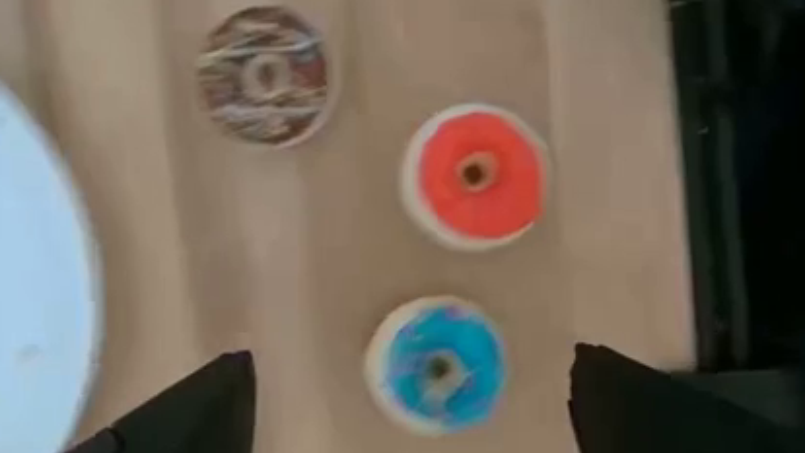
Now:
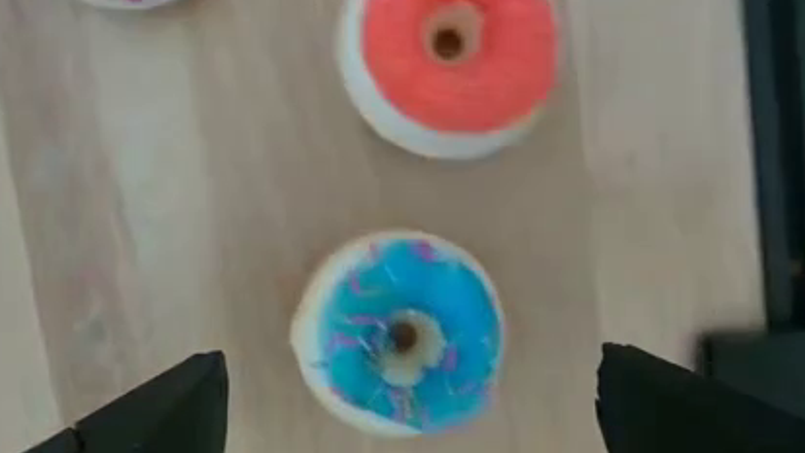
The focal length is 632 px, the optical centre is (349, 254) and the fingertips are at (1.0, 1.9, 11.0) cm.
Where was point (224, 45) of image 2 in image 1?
[327, 174]
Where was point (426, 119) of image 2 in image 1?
[458, 226]
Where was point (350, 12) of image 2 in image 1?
[410, 157]
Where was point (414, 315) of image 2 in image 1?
[447, 354]
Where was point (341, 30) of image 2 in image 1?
[403, 166]
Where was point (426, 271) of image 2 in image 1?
[456, 325]
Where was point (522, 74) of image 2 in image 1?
[521, 201]
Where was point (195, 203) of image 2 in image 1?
[302, 275]
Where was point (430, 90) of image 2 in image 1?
[460, 208]
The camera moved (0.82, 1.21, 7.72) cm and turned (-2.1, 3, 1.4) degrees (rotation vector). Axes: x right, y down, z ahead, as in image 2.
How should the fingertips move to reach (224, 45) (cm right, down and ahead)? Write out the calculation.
Same point in image 1: (327, 174)
Lens distortion: small
Corrected for the turn = (327, 174) rotated by (2.1, -3, -1.4) degrees = (291, 151)
Parallax in y = 151 - 45 = 106 px
Pixels from centre = 151 - 254 = -103 px
Depth = (focal length * move down - pixels from centre * move ahead) / parallax = (632 * 1.21 - (-103) * 7.72) / 106 = (764.72 - (-795.16)) / 106 = 1559.88 / 106 = 14.7 cm
Right of the camera = (x - centre x) * depth / focal length = (224 - 349) * 14.7 / 632 = -2.9 cm
Down from the camera = (y - centre y) * depth / focal length = (45 - 254) * 14.7 / 632 = -4.9 cm
From the fingertips = (right, down, depth) - fingertips = (-2.9, -4.9, 14.7) - (1.0, 1.9, 11.0) = (-3.9, -6.8, 3.7) cm
Between the fingers? no
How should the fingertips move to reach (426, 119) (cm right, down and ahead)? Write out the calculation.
Same point in image 1: (458, 226)
Lens distortion: small
Corrected for the turn = (458, 226) rotated by (2.1, -3, -1.4) degrees = (423, 201)
Parallax in y = 201 - 119 = 82 px
Pixels from centre = 201 - 254 = -53 px
Depth = (focal length * move down - pixels from centre * move ahead) / parallax = (632 * 1.21 - (-53) * 7.72) / 82 = (764.72 - (-409.16)) / 82 = 1173.88 / 82 = 14.3 cm
Right of the camera = (x - centre x) * depth / focal length = (426 - 349) * 14.3 / 632 = 1.7 cm
Down from the camera = (y - centre y) * depth / focal length = (119 - 254) * 14.3 / 632 = -3.1 cm
From the fingertips = (right, down, depth) - fingertips = (1.7, -3.1, 14.3) - (1.0, 1.9, 11.0) = (0.7, -5.0, 3.3) cm
Between the fingers? no
